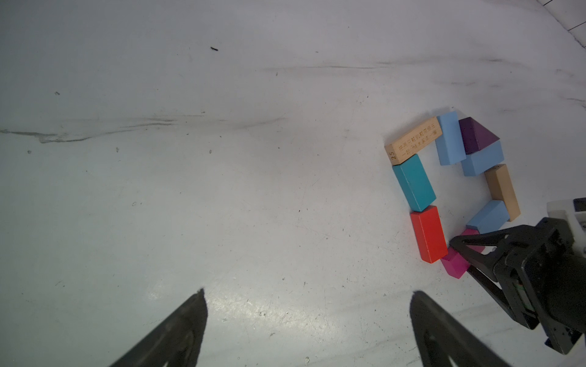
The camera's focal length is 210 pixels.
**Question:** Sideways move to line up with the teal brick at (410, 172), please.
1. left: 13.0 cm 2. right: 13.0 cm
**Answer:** 2

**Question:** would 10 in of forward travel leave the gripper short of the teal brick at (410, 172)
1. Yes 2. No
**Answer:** 2

